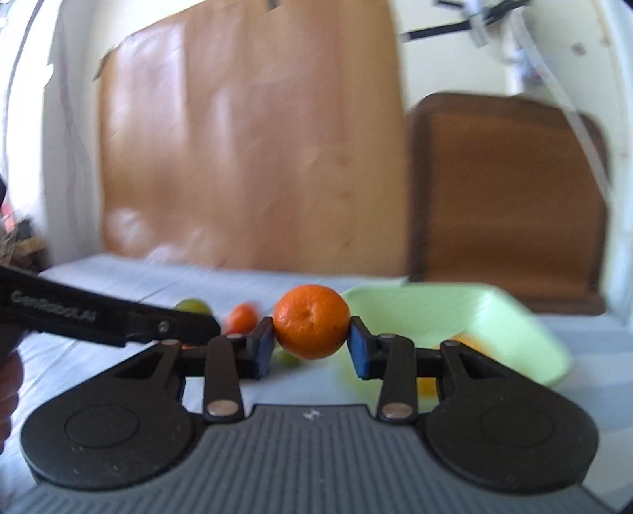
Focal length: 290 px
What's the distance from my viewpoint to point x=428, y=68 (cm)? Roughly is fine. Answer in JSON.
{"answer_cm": 36}
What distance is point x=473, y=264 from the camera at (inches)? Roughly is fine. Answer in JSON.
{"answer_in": 16}
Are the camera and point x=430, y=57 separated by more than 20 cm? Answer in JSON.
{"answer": true}
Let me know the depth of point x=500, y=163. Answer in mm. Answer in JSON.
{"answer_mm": 347}
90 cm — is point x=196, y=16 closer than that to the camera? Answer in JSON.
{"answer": true}
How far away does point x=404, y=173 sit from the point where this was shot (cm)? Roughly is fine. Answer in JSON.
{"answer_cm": 42}
